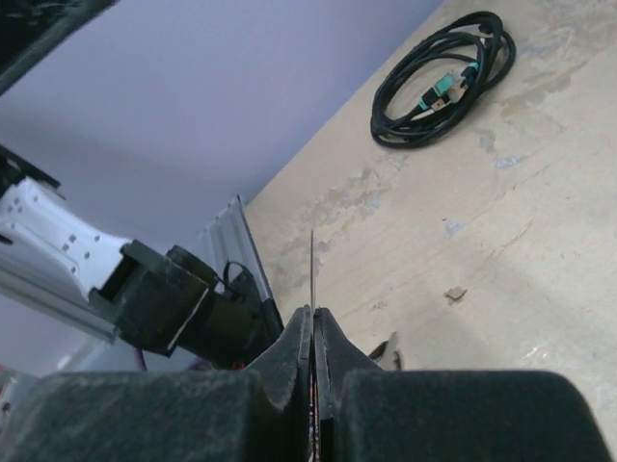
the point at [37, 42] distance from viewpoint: 5.0 in
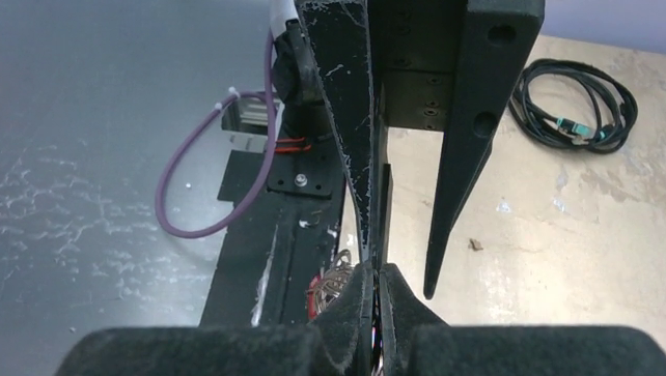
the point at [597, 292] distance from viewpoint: 17.4 in
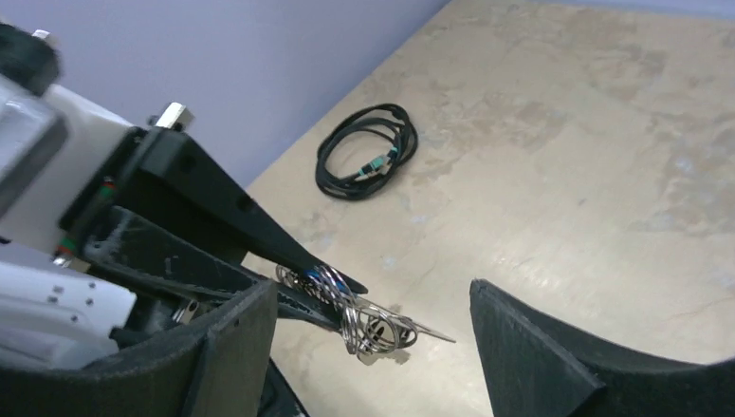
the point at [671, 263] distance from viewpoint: 14.8 in
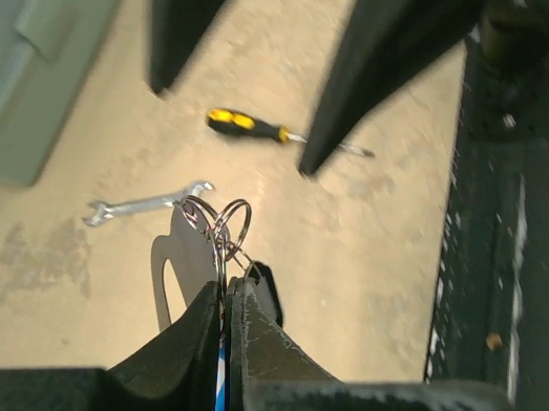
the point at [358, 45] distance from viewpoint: 4.8 in
